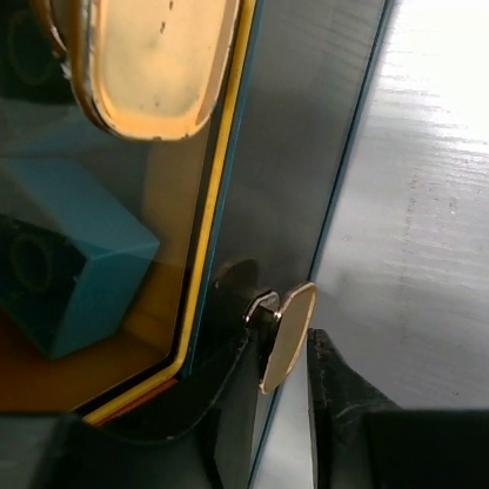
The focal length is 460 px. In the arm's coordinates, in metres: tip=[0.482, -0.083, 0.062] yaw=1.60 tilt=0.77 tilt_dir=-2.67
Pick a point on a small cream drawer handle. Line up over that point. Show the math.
Small cream drawer handle: at (288, 323)
Spot straight below the gripper: (282, 338)
Gap right in the image: about 0.000 m
Gap up in the image: about 0.004 m
Image right, in the arm's axes = (cos(yaw), sin(yaw)) = (cos(1.60), sin(1.60)) = (-0.029, 1.000)
Image up, in the arm's axes = (-sin(yaw), cos(yaw)) = (-1.000, -0.029)
Move = gap right * image right + gap up * image up = 0.000 * (-0.029, 1.000) + 0.004 * (-1.000, -0.029) = (-0.004, 0.000) m
New position = tip + move = (0.482, -0.083) + (-0.004, 0.000) = (0.478, -0.083) m
Distance to move = sqrt((-0.004)^2 + 0.000^2) = 0.004 m
Lined up before moving (within 0.02 m)? 0.004 < 0.02, so yes
